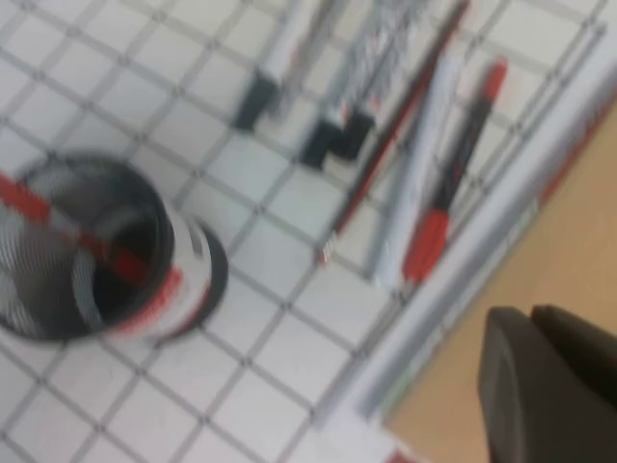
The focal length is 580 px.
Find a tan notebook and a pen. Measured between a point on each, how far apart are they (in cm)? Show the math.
Tan notebook: pixel (562, 264), depth ≈ 29.1 cm
Pen: pixel (425, 250), depth ≈ 31.6 cm
Difference across the image ≈ 6.2 cm
Depth difference = 31.6 - 29.1 = 2.5 cm
Straight-line distance = √(difference across the image² + depth difference²) = √(6.2² + 2.5²) = 6.7 cm
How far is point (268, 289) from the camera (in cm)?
33.4
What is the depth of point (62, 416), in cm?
34.0
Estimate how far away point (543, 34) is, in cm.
33.8
